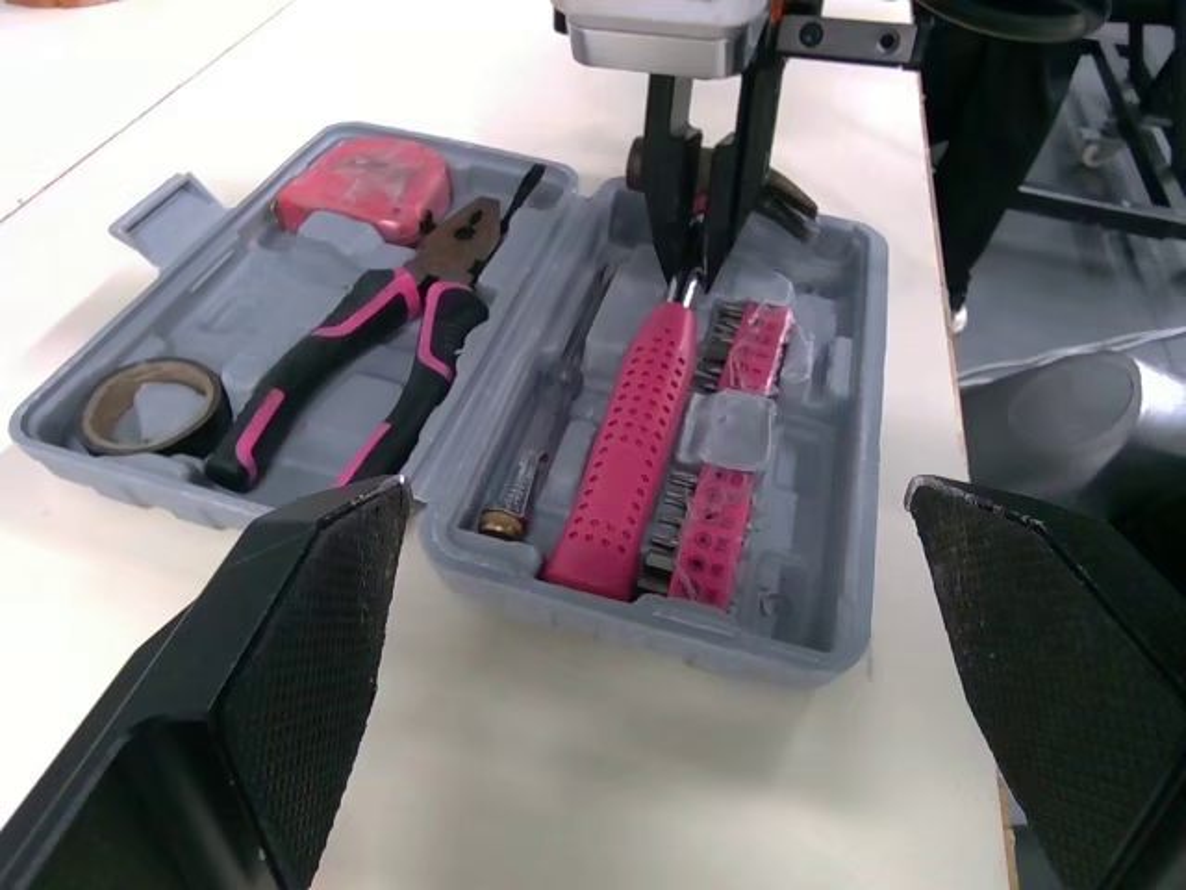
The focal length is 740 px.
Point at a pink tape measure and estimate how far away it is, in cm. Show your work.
Location: (369, 186)
Edges: (295, 177), (451, 197)
Span in pixels = sqrt((451 - 295)^2 + (197 - 177)^2) = 157 px
True span ≈ 6.3 cm
Depth = focal length * true span / span in pixels = 740 * 6.3 / 157 = 29.7 cm
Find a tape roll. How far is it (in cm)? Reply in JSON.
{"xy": [143, 405], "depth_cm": 22.9}
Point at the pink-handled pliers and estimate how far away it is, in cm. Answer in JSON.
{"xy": [330, 364], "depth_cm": 24.2}
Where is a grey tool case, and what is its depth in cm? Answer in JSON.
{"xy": [838, 627], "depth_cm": 18.6}
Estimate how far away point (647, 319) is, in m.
0.256
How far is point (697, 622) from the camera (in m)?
0.184
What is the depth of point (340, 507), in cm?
8.1
